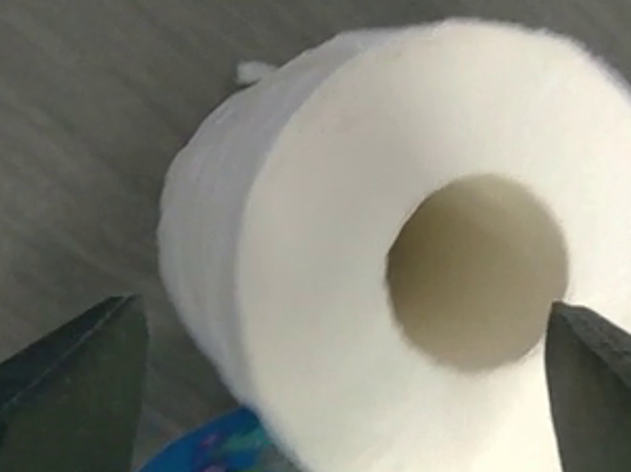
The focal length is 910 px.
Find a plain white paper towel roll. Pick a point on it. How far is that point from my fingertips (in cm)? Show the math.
Where the fingertips would meet: pixel (340, 320), depth ≈ 14.9 cm
Plain white paper towel roll: pixel (416, 191), depth ≈ 17.4 cm
Ahead = object depth - fingertip depth = 17.4 - 14.9 = 2.5 cm
Right of the fingertips ≈ 1.4 cm
Down from the fingertips ≈ -2.2 cm
Total distance = √(ahead² + right² + down²) = √(2.5² + 1.4² + (-2.2)²) = 3.6 cm
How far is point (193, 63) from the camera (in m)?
0.260
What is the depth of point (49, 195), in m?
0.250
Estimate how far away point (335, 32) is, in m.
0.274
